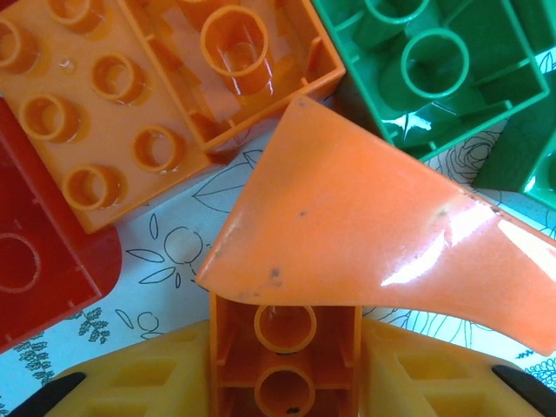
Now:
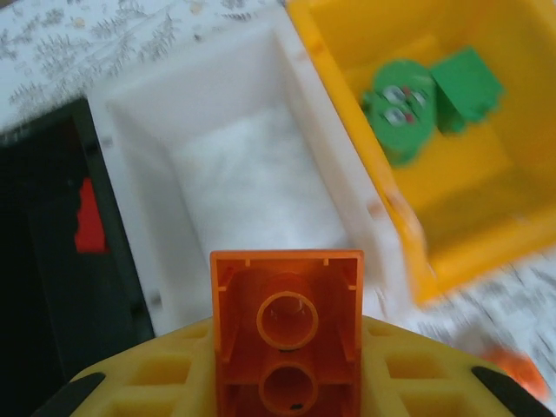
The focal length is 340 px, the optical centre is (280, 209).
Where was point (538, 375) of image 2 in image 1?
out of view
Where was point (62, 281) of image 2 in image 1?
out of view
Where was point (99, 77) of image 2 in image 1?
out of view
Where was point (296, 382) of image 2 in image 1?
on the gripper
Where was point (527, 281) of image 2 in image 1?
out of view
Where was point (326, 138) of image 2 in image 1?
out of view
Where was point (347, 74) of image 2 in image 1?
out of view
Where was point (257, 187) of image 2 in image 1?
out of view
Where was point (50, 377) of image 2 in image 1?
out of view
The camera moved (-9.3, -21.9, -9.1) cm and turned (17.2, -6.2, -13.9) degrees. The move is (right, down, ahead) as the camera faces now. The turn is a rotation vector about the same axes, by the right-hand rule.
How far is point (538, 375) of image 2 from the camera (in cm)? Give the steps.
In image 1: out of view, so can't triangulate
Depth by eye ~ 17.6 cm
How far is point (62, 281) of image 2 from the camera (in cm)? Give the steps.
In image 1: out of view, so can't triangulate
Depth by eye ~ 24.6 cm
